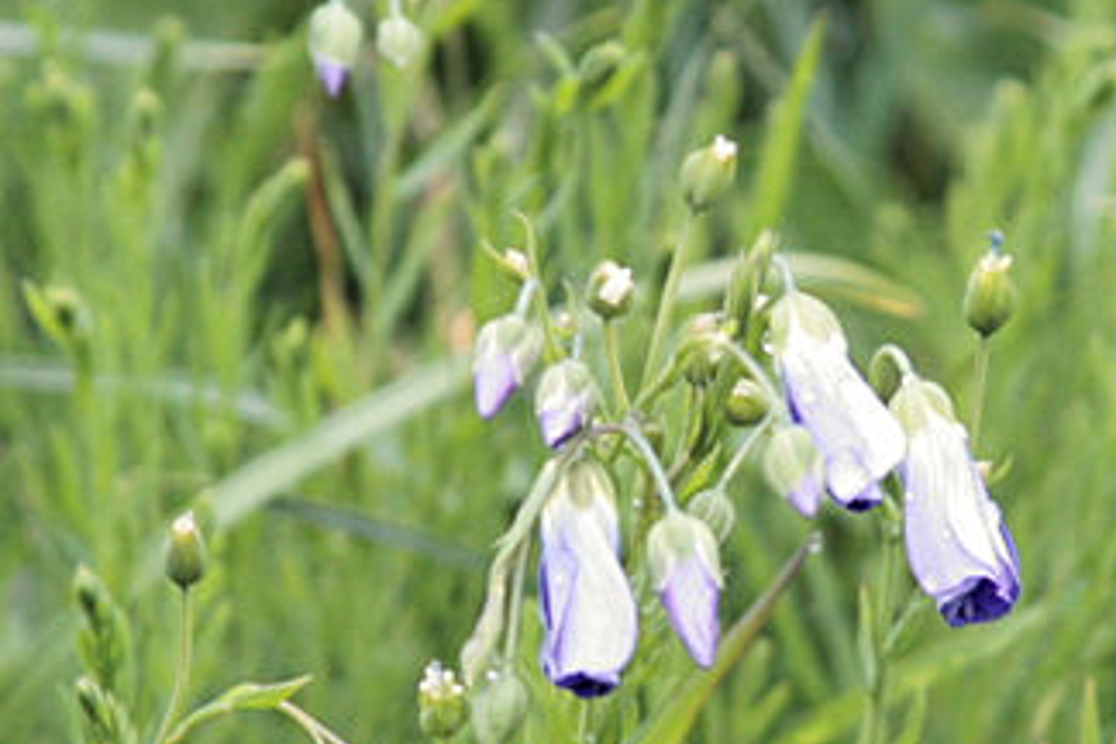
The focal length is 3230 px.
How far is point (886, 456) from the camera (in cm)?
29.0
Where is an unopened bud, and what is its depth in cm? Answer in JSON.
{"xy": [990, 291], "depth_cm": 31.1}
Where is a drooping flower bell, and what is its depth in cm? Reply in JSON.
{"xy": [952, 514], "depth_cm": 29.2}
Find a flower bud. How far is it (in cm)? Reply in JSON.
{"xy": [687, 580], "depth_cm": 28.5}
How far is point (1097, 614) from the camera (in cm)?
41.4
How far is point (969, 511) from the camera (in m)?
0.292
